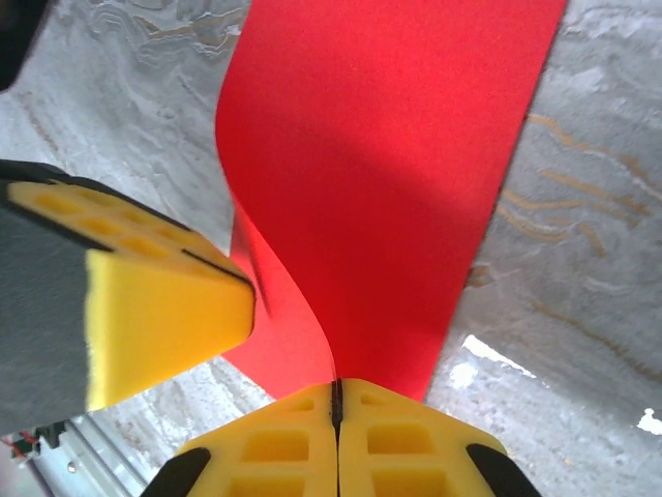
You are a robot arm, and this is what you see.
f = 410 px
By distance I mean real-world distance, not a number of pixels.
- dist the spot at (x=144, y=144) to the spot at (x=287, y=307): 4.5 inches
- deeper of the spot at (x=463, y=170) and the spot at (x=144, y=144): The spot at (x=144, y=144)
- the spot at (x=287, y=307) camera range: 5.9 inches
